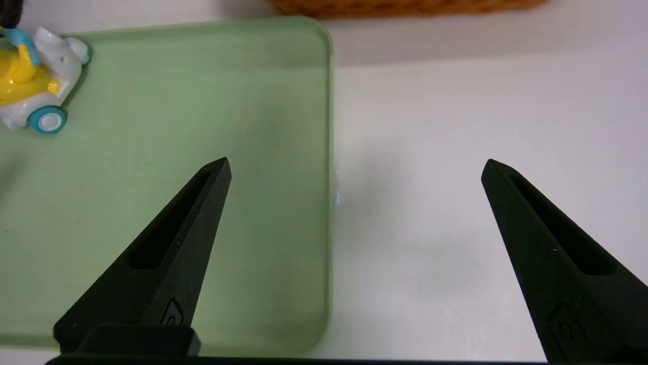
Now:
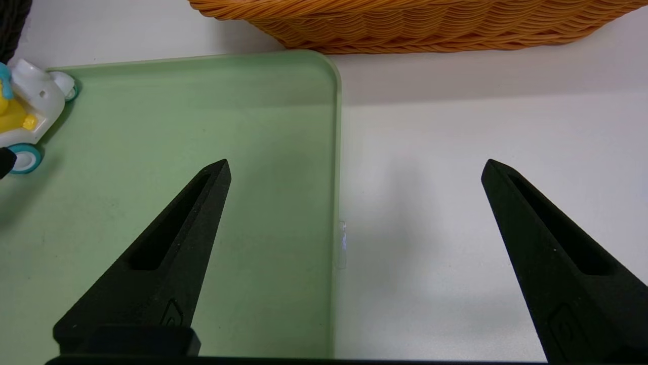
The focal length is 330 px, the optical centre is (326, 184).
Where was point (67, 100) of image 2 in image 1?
[82, 64]
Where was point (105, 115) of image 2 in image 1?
[119, 78]
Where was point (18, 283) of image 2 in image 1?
[62, 226]
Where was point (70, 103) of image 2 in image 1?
[85, 67]
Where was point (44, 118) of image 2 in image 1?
[66, 82]
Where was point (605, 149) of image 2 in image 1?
[555, 104]
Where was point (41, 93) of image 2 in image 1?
[61, 59]
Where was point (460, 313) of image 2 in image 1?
[431, 238]
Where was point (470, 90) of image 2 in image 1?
[446, 52]
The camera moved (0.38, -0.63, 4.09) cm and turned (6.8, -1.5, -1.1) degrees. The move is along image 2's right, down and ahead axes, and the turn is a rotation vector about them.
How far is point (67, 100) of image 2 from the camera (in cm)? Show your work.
In image 1: (82, 64)
Lens distortion: small
With the camera's turn undone = (82, 64) rotated by (-6.8, 1.5, 1.1) degrees = (105, 104)
Disparity in x = 105 - 67 = 38 px
Pixels from centre = 105 - 326 = -221 px
Depth = (focal length * move right - pixels from centre * move ahead) / disparity = (330 * 0.38 - (-221) * 4.09) / 38 = (125.4 - (-903.89)) / 38 = 1029.29 / 38 = 27.1 cm
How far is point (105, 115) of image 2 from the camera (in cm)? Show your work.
In image 1: (119, 78)
Lens distortion: small
With the camera's turn undone = (119, 78) rotated by (-6.8, 1.5, 1.1) degrees = (138, 117)
Disparity in x = 138 - 105 = 33 px
Pixels from centre = 138 - 326 = -188 px
Depth = (focal length * move right - pixels from centre * move ahead) / disparity = (330 * 0.38 - (-188) * 4.09) / 33 = (125.4 - (-768.92)) / 33 = 894.32 / 33 = 27.1 cm
